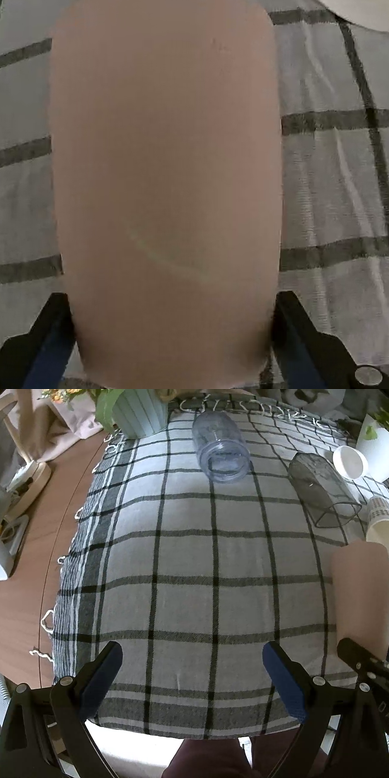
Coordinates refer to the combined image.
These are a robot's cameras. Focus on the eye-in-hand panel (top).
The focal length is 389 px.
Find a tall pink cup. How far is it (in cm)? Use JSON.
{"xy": [166, 170], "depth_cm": 8.8}
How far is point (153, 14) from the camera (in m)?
0.086
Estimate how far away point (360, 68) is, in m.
0.152
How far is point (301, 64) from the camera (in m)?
0.156
